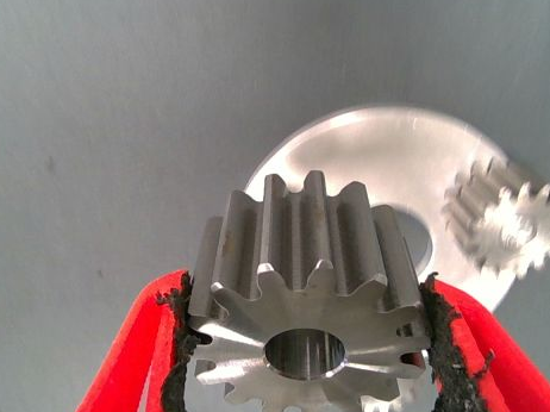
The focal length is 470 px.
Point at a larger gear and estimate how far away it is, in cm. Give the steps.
Position in the image: (310, 299)
Opposite edges: (192, 294), (419, 294)
Size in the image = 419 - 192 = 227 px
True size ≈ 4.2 cm
Distance from the camera = focal length * true size / size in the image = 470 * 4.2 / 227 = 8.7 cm
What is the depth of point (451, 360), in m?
0.077
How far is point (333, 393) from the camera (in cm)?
9.2
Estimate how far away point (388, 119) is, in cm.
19.2
